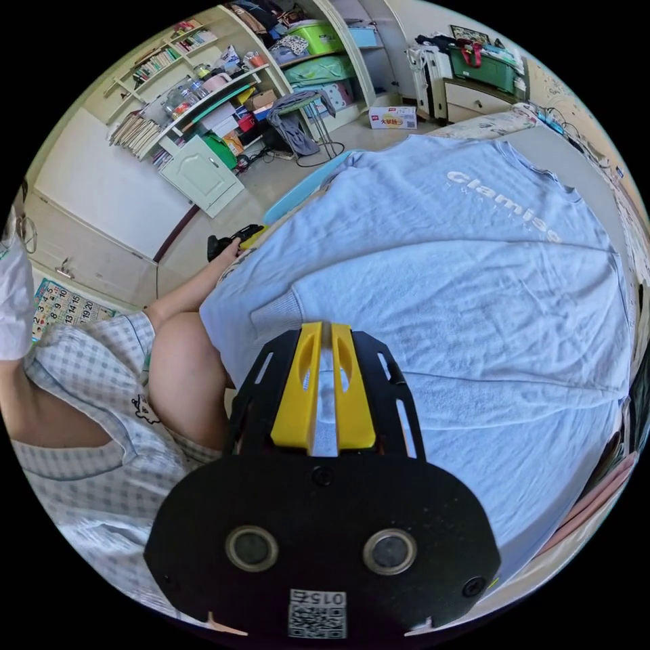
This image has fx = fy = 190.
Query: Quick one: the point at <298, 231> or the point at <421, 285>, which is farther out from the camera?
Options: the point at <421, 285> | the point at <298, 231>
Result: the point at <298, 231>
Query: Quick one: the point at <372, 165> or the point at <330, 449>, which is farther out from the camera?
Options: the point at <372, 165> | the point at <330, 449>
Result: the point at <372, 165>
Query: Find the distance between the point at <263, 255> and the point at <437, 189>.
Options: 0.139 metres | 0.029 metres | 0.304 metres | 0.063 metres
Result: 0.304 metres
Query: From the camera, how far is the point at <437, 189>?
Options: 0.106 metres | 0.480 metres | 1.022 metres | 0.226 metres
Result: 0.226 metres
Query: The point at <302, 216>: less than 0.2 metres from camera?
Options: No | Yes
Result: No
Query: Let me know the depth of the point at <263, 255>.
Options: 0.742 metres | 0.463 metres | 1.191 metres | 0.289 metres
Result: 0.289 metres
